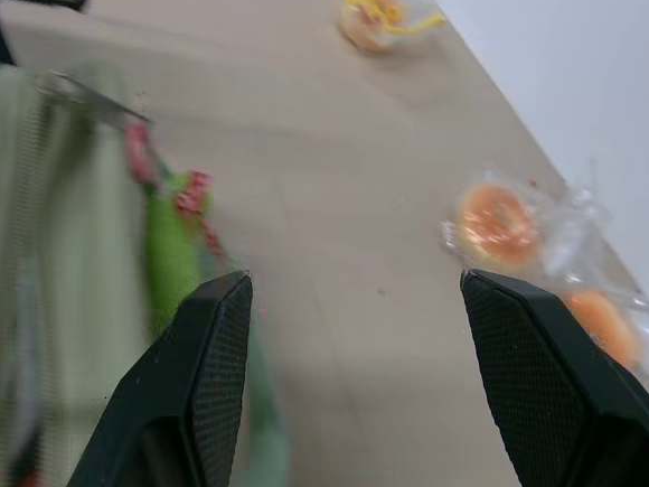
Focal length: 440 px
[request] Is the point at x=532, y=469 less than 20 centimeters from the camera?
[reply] yep
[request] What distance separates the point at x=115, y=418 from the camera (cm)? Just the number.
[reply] 6.0
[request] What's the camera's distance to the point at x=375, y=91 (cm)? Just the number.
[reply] 48.3
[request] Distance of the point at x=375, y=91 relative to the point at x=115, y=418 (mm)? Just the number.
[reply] 472
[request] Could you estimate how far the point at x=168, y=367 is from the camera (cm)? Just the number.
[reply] 6.5
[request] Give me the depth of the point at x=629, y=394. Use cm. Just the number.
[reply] 6.1
